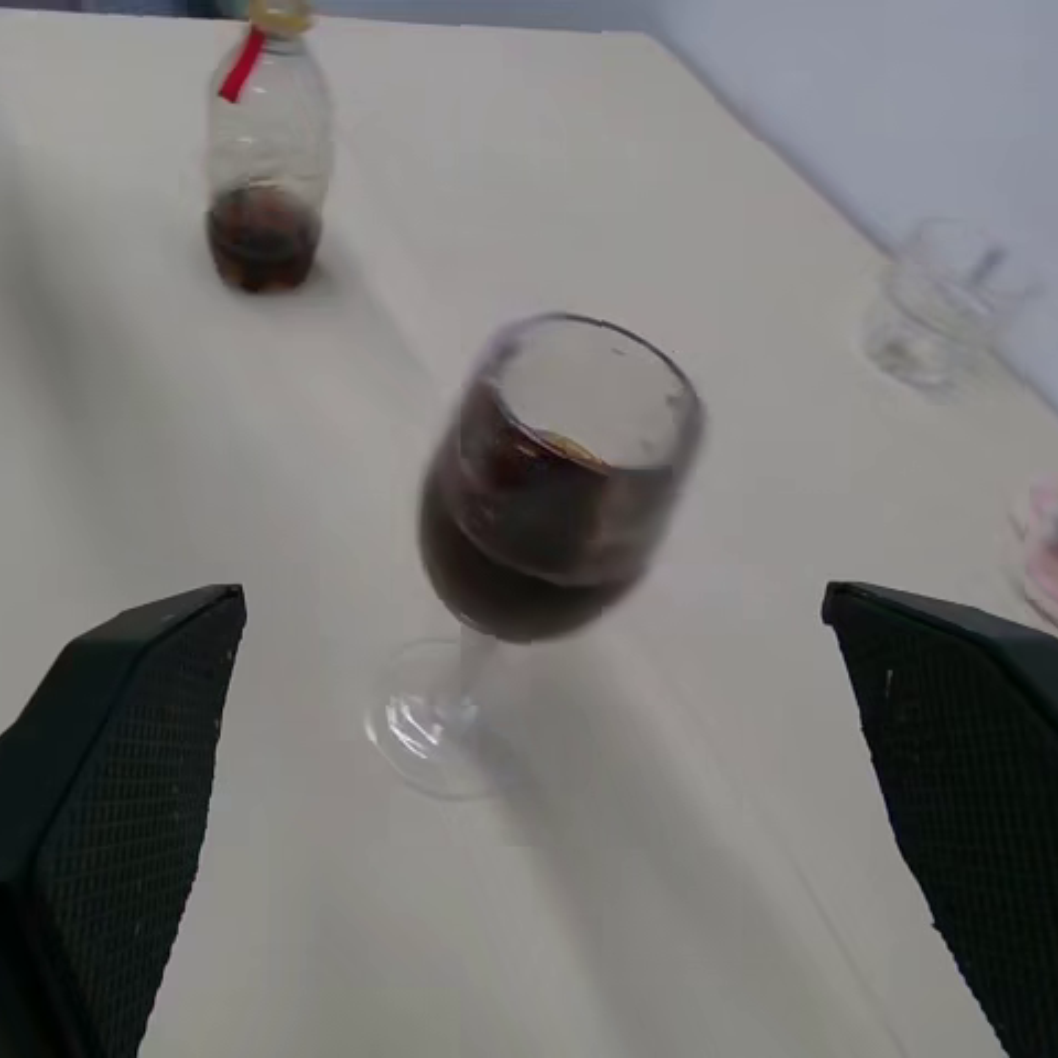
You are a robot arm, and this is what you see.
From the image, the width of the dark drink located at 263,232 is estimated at 5.8cm.
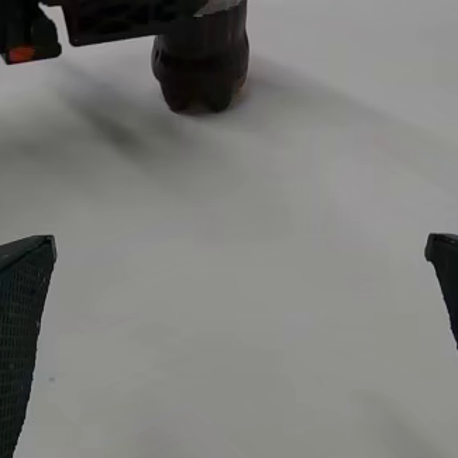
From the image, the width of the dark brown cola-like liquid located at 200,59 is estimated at 5.7cm.
